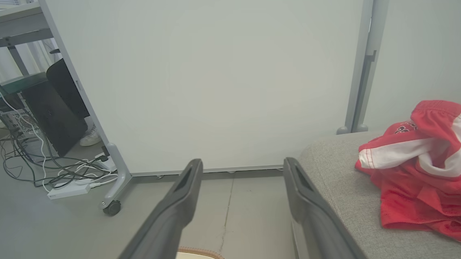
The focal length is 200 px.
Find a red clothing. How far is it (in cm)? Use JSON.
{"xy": [431, 163], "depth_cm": 23.6}
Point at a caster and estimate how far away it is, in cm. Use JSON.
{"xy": [113, 209], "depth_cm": 81.2}
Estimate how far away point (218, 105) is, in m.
0.745
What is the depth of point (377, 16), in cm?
58.6
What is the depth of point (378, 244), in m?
0.250
